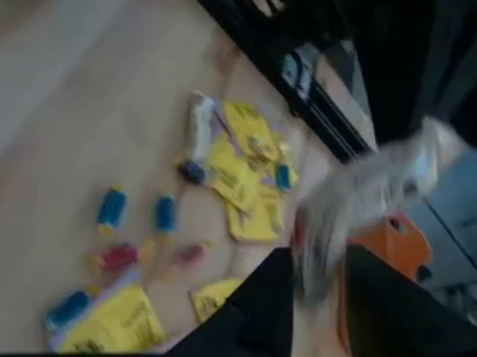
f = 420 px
* **jaw tip to the yellow packet at 210,297 distance:** 11.0 inches
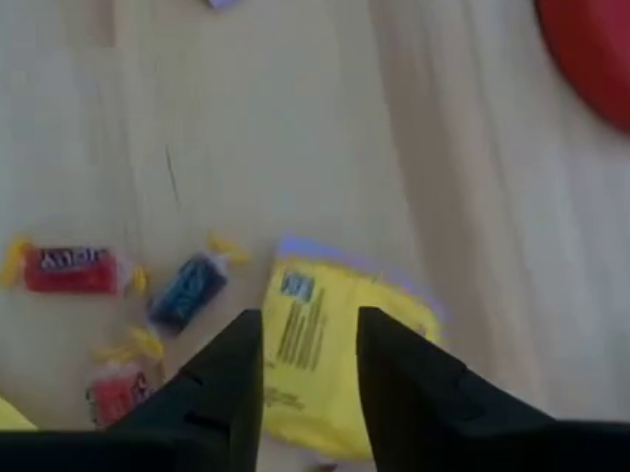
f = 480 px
* **jaw tip to the yellow packet at 323,286 distance:** 3.0 inches
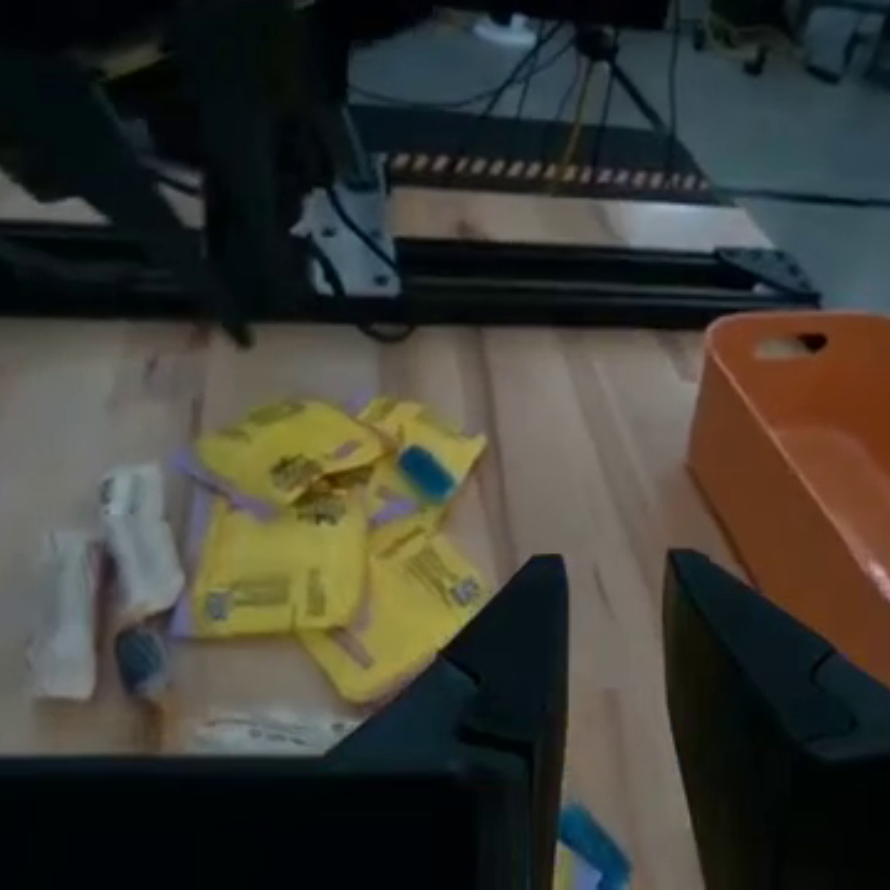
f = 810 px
* **jaw tip to the yellow packet at 278,577 distance:** 10.0 inches
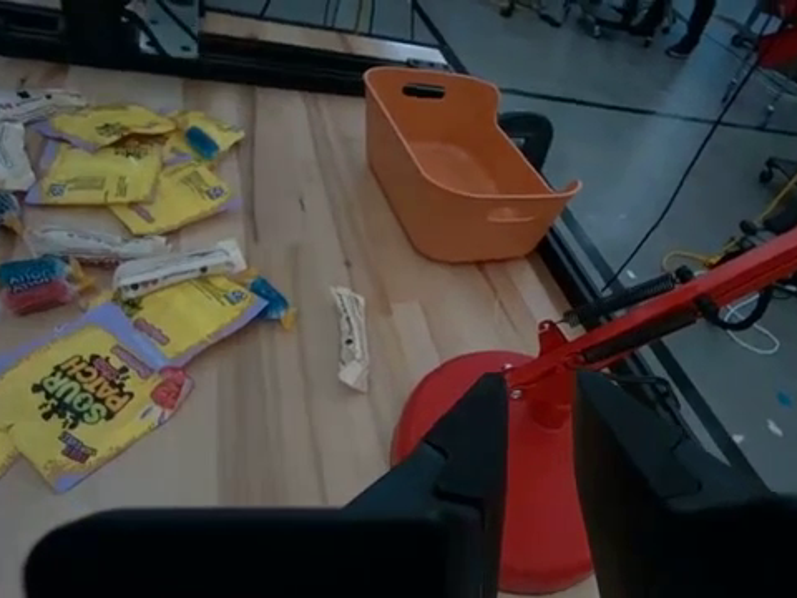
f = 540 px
* **jaw tip to the orange bin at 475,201 distance:** 11.7 inches
